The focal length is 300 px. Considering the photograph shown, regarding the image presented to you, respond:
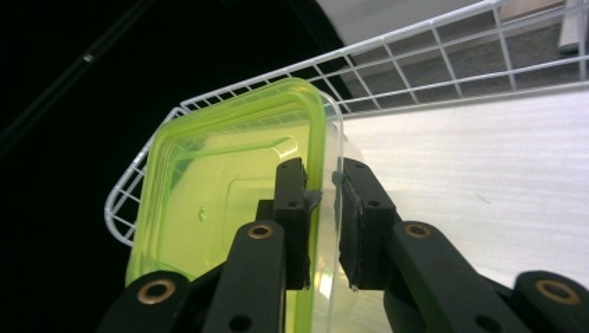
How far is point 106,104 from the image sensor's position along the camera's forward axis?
104.8 cm

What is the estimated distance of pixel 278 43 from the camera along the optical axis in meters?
1.51

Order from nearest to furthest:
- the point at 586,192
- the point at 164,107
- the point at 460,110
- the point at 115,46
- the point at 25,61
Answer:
1. the point at 586,192
2. the point at 460,110
3. the point at 25,61
4. the point at 115,46
5. the point at 164,107

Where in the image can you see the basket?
(424, 63)

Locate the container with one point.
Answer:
(222, 201)

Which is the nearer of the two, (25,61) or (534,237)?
(534,237)

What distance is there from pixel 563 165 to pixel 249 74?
4.932ft

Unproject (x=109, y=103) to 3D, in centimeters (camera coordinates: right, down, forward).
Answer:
(-64.9, -22.1, 105.3)

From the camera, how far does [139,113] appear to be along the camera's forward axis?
1.13m

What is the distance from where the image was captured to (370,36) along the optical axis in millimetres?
1803

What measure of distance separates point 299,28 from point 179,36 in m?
0.54

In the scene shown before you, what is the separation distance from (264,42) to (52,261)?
1.25 metres

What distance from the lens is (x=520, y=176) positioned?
0.425ft

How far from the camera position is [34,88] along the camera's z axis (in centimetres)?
91.8

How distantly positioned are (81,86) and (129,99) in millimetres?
151

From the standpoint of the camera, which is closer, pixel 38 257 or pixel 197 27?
pixel 38 257

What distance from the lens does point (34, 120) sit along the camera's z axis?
90.3 cm

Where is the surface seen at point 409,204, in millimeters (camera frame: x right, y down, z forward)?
(58, 20, 153)

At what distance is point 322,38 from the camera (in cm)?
157.1
